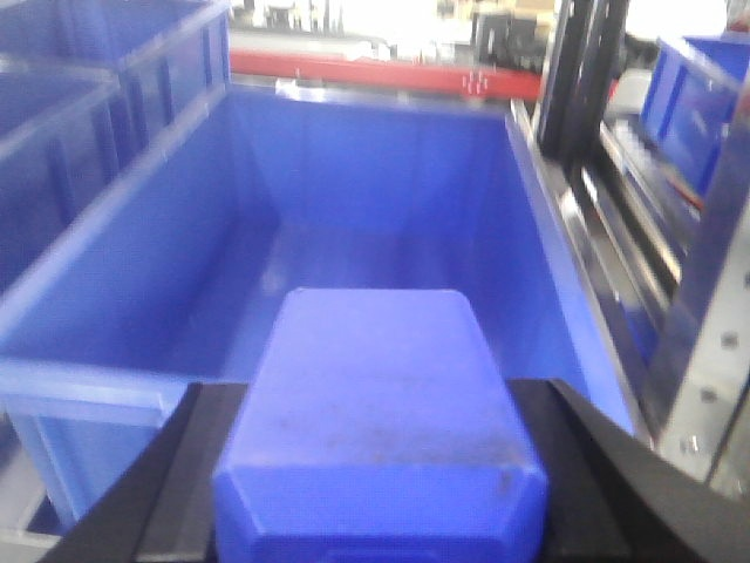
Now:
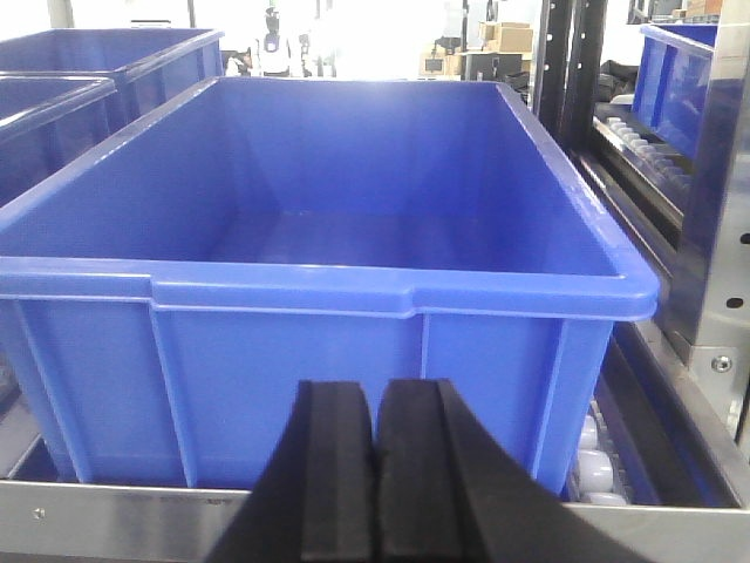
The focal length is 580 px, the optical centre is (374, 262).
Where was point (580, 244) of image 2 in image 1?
[567, 362]
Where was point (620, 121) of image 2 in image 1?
[627, 125]
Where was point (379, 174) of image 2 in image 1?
[381, 194]
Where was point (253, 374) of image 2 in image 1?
hidden
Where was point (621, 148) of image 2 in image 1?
[623, 170]
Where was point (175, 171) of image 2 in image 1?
[180, 203]
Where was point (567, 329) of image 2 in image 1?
hidden
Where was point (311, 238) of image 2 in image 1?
[310, 258]
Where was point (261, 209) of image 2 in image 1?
[262, 218]
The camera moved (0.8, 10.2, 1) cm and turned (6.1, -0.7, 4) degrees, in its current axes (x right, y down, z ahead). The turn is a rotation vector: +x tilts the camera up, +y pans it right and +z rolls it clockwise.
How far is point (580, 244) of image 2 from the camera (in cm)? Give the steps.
In image 1: (567, 362)
Lens distortion: small
With the camera's turn undone = (567, 362) rotated by (-6.1, 0.7, -4) degrees = (588, 413)
Shift in y = 413 - 244 = 169 px
Pixels from centre = 413 - 262 = 151 px
Depth = (focal length * move down - pixels from centre * move ahead) / shift = (580 * 10.2 - 151 * 1) / 169 = (5916 - 151) / 169 = 5765 / 169 = 34.1 cm
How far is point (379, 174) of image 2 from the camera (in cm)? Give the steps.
In image 1: (381, 194)
Lens distortion: small
With the camera's turn undone = (381, 194) rotated by (-6.1, 0.7, -4) degrees = (385, 255)
Shift in y = 255 - 174 = 81 px
Pixels from centre = 255 - 262 = -7 px
Depth = (focal length * move down - pixels from centre * move ahead) / shift = (580 * 10.2 - (-7) * 1) / 81 = (5916 - (-7)) / 81 = 5923 / 81 = 73.1 cm
